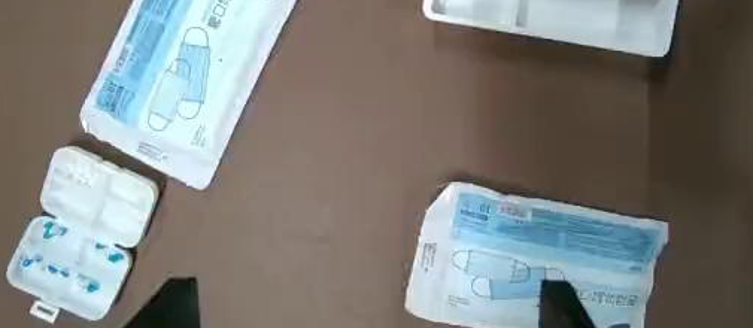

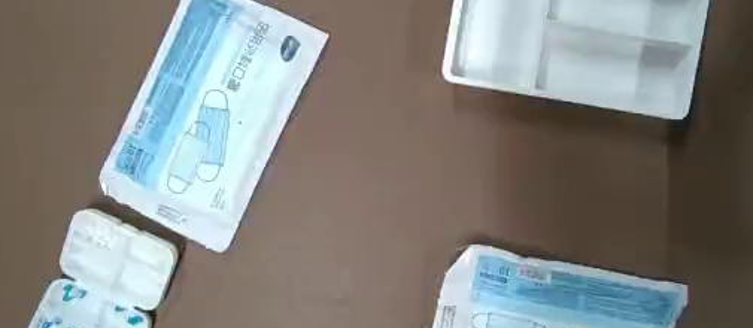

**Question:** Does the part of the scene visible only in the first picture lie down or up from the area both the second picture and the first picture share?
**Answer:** Down

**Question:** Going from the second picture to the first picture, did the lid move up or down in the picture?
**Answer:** Up

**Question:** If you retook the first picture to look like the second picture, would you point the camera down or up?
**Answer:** Up

